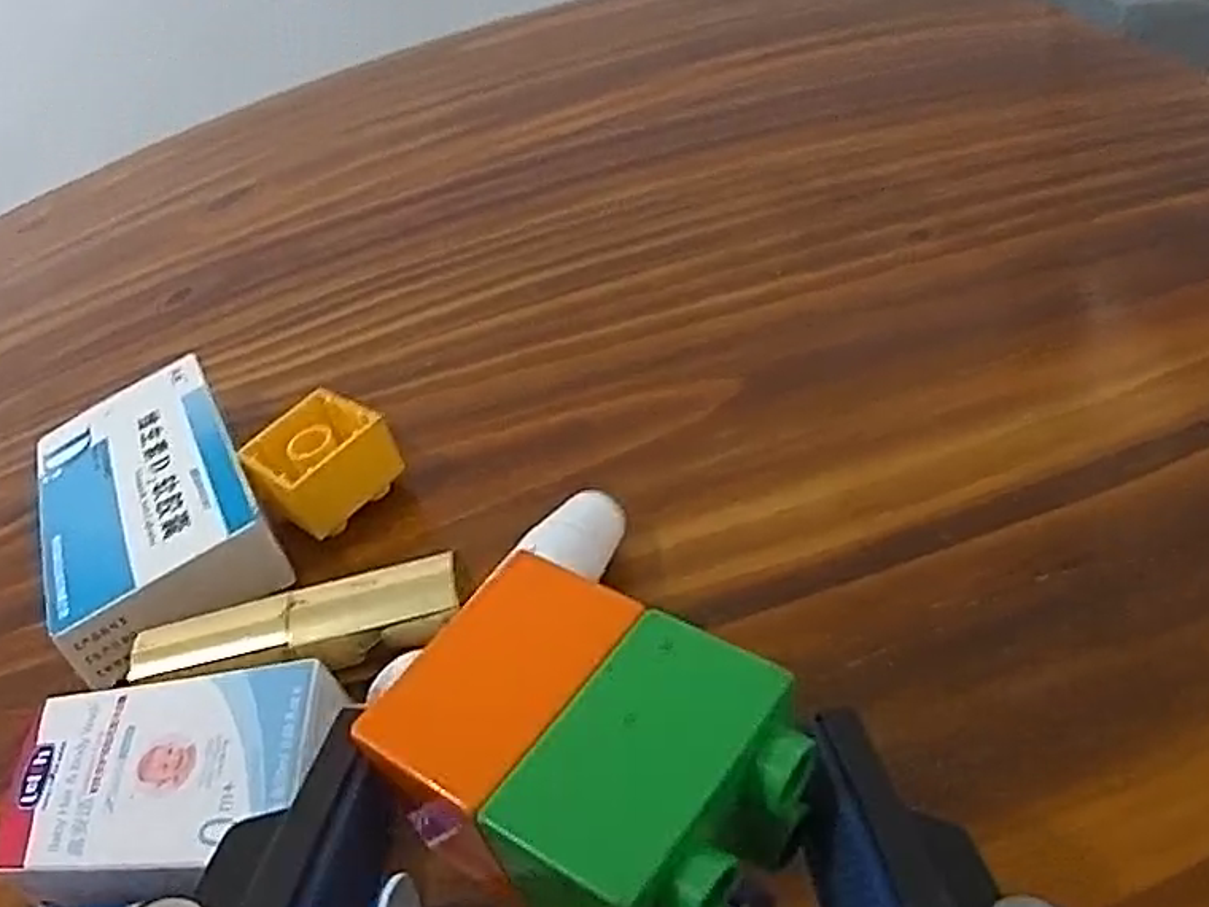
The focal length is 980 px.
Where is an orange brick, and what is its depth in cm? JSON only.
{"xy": [528, 637], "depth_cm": 10.8}
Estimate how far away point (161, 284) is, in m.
0.427
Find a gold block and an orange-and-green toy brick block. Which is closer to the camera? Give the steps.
Gold block: pixel (334, 622), depth ≈ 19.9 cm
Orange-and-green toy brick block: pixel (608, 759), depth ≈ 9.6 cm
Comparison: 9.6 < 19.9
Closer to the camera: orange-and-green toy brick block
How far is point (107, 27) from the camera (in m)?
1.545
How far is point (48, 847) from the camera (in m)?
0.162
